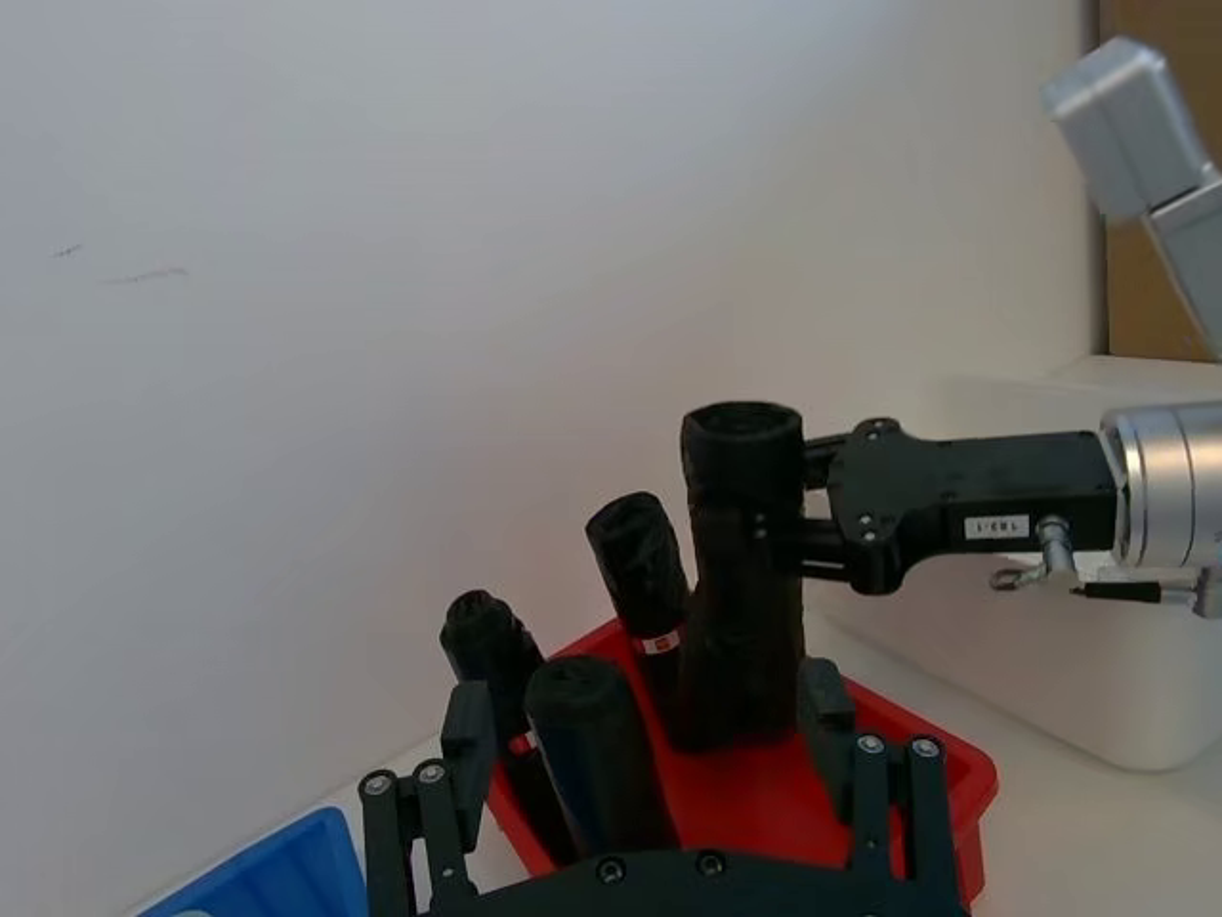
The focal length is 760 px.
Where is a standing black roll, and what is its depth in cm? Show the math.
Position in the image: (587, 744)
Opposite edges: (549, 772), (647, 742)
Span in pixels = √((647 − 549)² + (772 − 742)²) = 102 px
Actual span ≈ 3.9 cm
Depth = focal length × actual span ÷ span in pixels = 760 × 3.9 ÷ 102 = 29.1 cm
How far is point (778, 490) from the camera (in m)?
0.286
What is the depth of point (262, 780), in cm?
48.7
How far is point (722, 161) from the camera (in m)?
0.572
